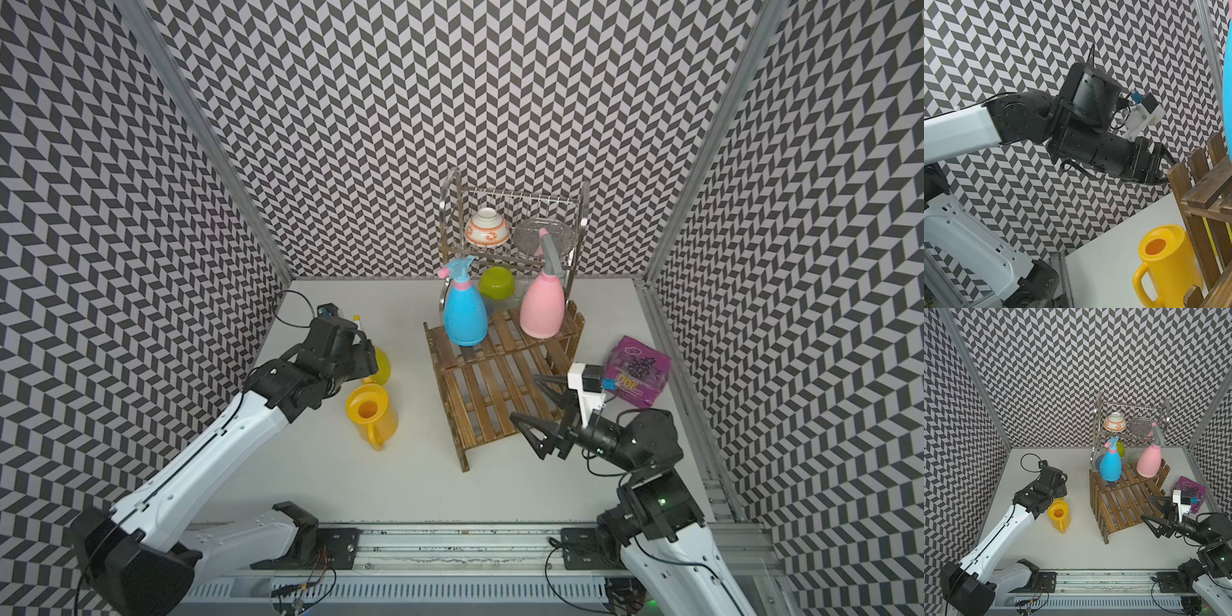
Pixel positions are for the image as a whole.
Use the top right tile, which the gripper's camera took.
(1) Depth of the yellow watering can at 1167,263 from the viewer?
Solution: The camera is 40 cm from the yellow watering can at 1167,263.
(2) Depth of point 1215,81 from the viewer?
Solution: The camera is 78 cm from point 1215,81.
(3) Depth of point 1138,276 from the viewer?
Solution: The camera is 42 cm from point 1138,276.
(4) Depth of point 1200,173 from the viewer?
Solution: The camera is 25 cm from point 1200,173.
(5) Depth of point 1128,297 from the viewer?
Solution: The camera is 49 cm from point 1128,297.
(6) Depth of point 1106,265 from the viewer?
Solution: The camera is 62 cm from point 1106,265.
